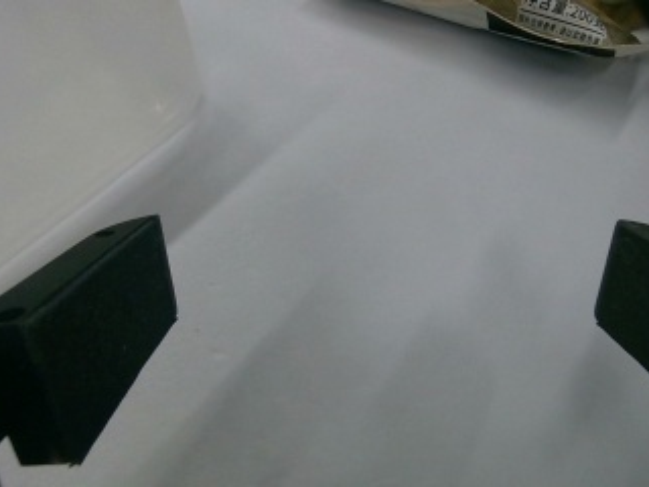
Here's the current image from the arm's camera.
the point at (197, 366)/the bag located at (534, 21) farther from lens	the bag located at (534, 21)
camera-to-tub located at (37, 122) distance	12.8cm
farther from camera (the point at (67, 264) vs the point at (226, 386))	the point at (226, 386)
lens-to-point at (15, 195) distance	13.5cm
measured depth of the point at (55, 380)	6.2cm
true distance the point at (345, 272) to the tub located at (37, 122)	9.7cm
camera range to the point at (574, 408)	11.0cm
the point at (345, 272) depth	13.7cm
